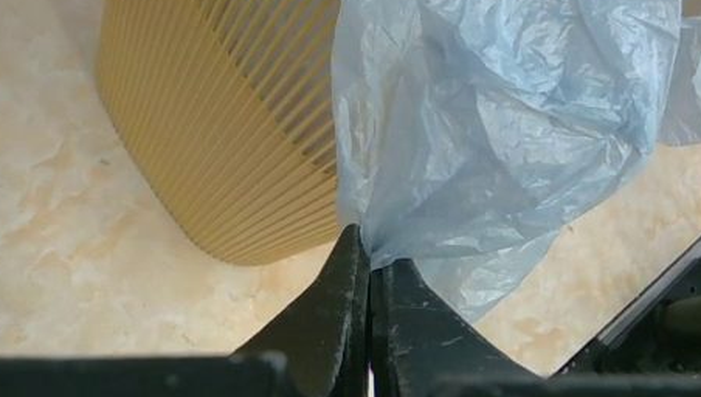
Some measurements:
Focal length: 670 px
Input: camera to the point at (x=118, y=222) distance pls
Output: 16.6 inches
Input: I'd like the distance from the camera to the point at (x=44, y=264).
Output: 15.6 inches
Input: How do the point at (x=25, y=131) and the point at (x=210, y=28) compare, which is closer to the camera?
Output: the point at (x=210, y=28)
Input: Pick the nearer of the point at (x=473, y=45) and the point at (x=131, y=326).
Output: the point at (x=473, y=45)
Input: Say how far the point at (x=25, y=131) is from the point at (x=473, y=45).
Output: 14.2 inches
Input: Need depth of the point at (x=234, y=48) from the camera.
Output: 10.1 inches
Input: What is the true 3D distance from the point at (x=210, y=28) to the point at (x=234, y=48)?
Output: 0.6 inches
